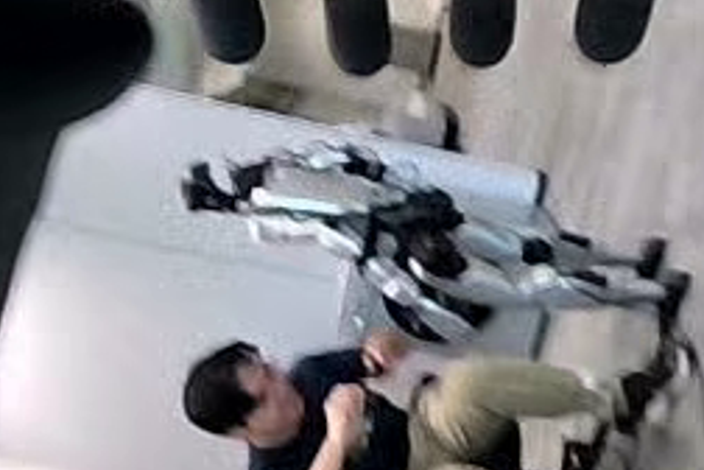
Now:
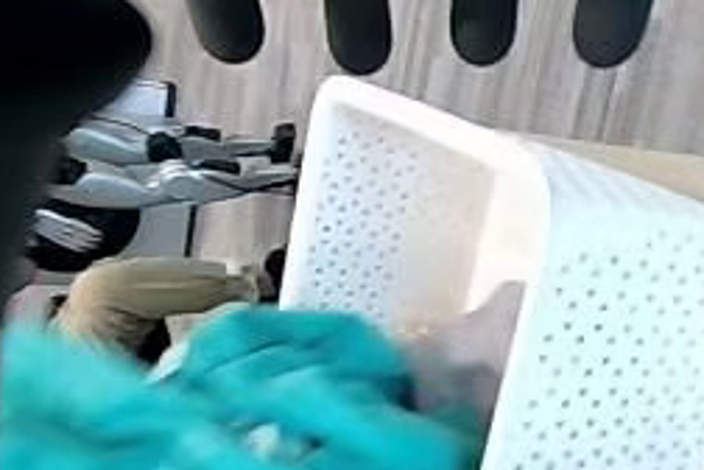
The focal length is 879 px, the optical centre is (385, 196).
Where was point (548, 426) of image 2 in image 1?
out of view
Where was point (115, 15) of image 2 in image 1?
on the gripper
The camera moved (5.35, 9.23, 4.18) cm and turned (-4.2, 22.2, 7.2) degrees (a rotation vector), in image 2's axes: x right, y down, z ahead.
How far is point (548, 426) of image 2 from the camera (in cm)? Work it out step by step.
Same point in image 1: out of view, so can't triangulate
Depth: about 31.4 cm
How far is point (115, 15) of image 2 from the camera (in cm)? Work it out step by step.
Same point in image 1: it moves with the camera, so can't triangulate
Depth: about 7.6 cm
